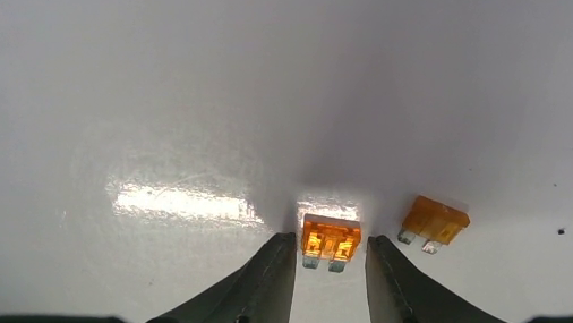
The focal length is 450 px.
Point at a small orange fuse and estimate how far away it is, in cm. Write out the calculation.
Position in the image: (331, 238)
Opposite edges: (303, 240), (355, 248)
Size in the image = sqrt((355 - 303)^2 + (248 - 240)^2) = 53 px
Physical size: about 1.8 cm
Depth = focal length * physical size / size in the image = 450 * 1.8 / 53 = 15.3 cm
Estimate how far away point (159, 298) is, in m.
0.17
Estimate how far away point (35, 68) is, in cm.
11.9
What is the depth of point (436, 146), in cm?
13.5
